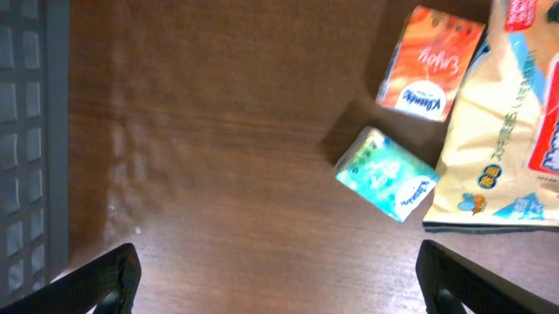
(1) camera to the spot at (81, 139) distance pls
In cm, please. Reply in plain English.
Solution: The camera sees the spot at (81, 139) at a depth of 27.9cm.
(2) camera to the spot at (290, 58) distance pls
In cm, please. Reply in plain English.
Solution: The camera sees the spot at (290, 58) at a depth of 24.7cm.
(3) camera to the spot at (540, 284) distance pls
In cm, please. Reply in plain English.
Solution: The camera sees the spot at (540, 284) at a depth of 28.2cm.
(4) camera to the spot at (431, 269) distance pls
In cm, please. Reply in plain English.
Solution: The camera sees the spot at (431, 269) at a depth of 8.8cm.
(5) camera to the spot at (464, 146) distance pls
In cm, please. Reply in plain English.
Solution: The camera sees the spot at (464, 146) at a depth of 23.1cm.
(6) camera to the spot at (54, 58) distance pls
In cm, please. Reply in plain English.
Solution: The camera sees the spot at (54, 58) at a depth of 23.7cm.
